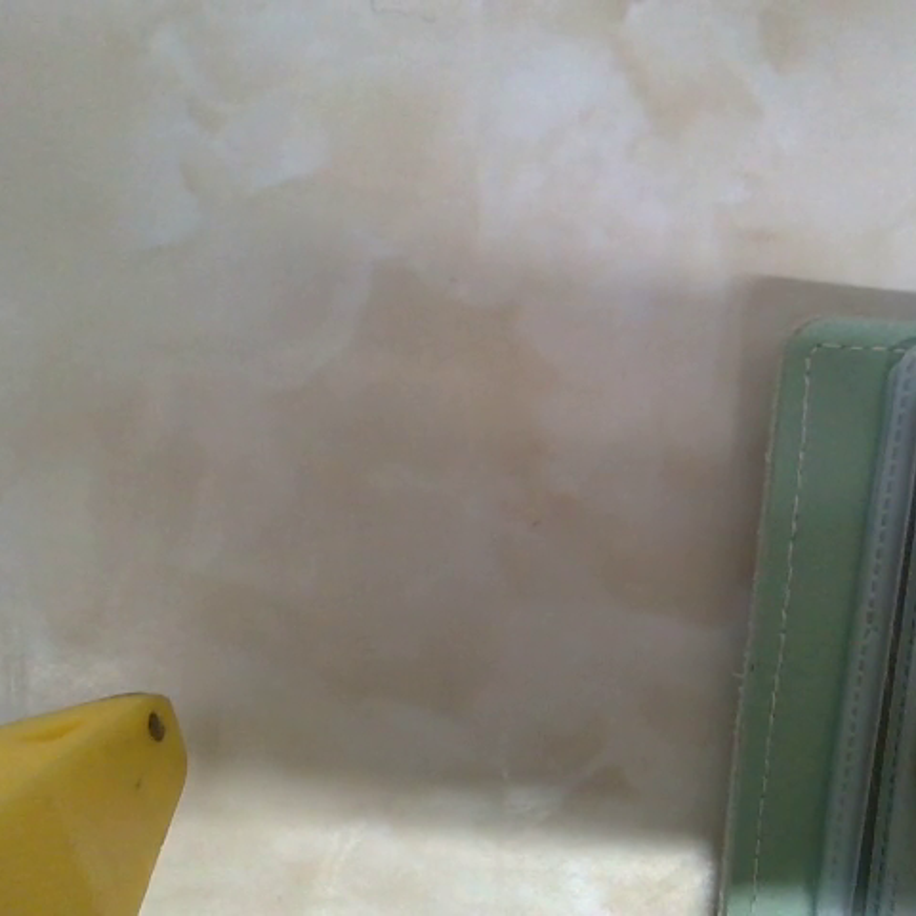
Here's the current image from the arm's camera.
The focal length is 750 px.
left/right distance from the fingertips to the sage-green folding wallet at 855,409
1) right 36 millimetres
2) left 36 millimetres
1
